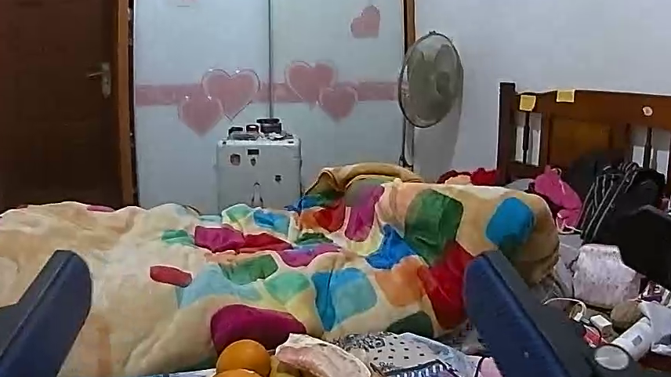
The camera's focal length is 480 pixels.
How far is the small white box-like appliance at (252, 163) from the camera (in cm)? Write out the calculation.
Real size: about 36.6 cm
Opposite edges: (215, 165), (301, 162)
Apparent size = sqrt((301 - 215)^2 + (165 - 162)^2) = 86 px
Distance from the camera = focal length * real size / apparent size = 480 * 36.6 / 86 = 204.3 cm
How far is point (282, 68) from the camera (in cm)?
241.7
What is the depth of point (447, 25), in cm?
227.4
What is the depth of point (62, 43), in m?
2.666
